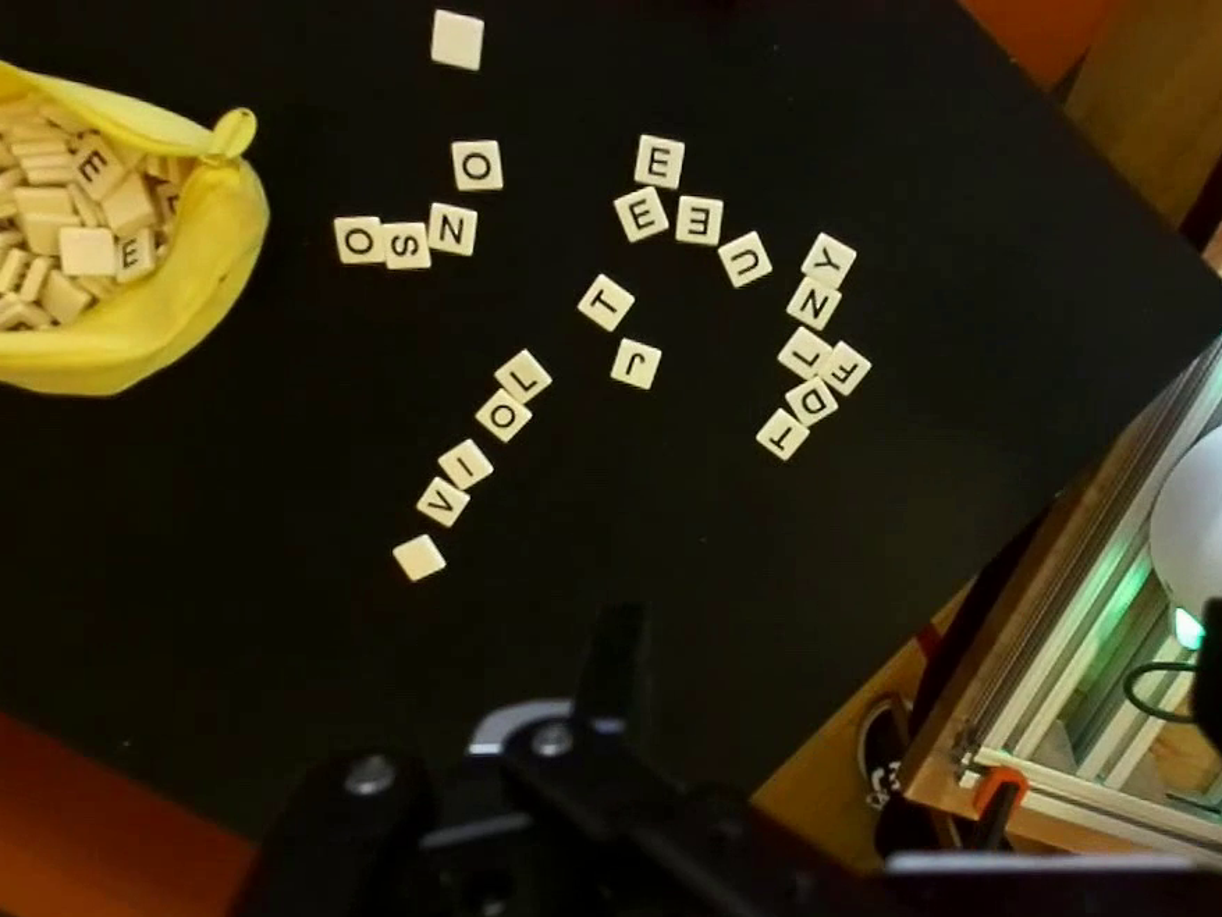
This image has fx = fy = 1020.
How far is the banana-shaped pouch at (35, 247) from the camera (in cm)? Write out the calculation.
Actual span ~ 12.0 cm
Edges: (8, 384), (69, 81)
Apparent span = sqrt((69 - 8)**2 + (384 - 81)**2) = 309 px
Depth = focal length * actual span / apparent span = 1020 * 12.0 / 309 = 39.6 cm
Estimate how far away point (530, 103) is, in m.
0.417
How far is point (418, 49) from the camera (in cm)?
40.8
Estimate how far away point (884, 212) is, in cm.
43.8
